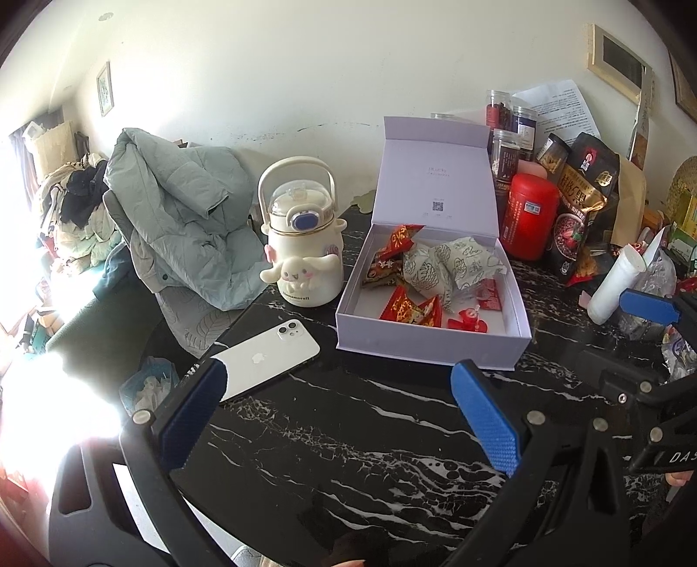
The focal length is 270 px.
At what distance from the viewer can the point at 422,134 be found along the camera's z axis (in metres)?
0.489

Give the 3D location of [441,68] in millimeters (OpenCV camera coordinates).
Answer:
(246, -511, 465)

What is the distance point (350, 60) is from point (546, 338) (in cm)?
76.1

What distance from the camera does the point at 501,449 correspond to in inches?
2.37

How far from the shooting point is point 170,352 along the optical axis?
85.4 centimetres

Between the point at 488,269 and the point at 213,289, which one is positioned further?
the point at 213,289

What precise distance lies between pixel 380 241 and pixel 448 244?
0.429ft

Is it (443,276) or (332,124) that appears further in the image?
(332,124)

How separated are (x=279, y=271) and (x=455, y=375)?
0.826ft

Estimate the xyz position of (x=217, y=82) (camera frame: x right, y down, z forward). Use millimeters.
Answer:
(-456, -727, 712)

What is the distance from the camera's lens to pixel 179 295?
72.1 centimetres

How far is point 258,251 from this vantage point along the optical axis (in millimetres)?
939

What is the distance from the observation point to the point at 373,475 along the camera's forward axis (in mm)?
197

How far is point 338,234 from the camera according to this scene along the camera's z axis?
0.338m

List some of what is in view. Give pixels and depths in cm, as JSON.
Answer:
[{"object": "white phone", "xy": [266, 358], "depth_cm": 30.6}, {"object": "open lilac gift box", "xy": [428, 343], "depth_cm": 27.5}, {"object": "red canister", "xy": [529, 216], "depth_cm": 38.4}, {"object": "pale green jacket", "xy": [183, 208], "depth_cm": 70.7}, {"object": "cream cartoon kettle bottle", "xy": [303, 244], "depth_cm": 30.8}, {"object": "black marble table", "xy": [349, 437], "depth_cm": 23.1}]

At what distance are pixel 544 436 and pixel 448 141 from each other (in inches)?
22.68

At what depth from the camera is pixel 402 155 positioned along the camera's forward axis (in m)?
0.494

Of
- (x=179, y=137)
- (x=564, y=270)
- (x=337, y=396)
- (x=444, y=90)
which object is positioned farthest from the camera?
(x=179, y=137)
